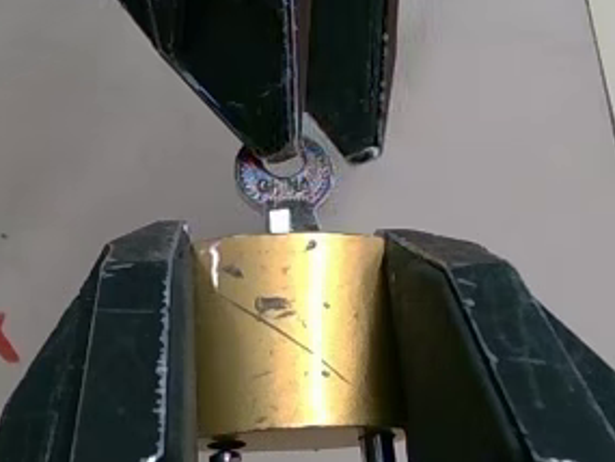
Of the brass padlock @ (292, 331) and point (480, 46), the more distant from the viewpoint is point (480, 46).
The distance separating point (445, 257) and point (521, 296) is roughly 1.1cm.
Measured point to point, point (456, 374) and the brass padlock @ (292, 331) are 2.5cm apart.
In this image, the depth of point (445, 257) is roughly 9.3cm.
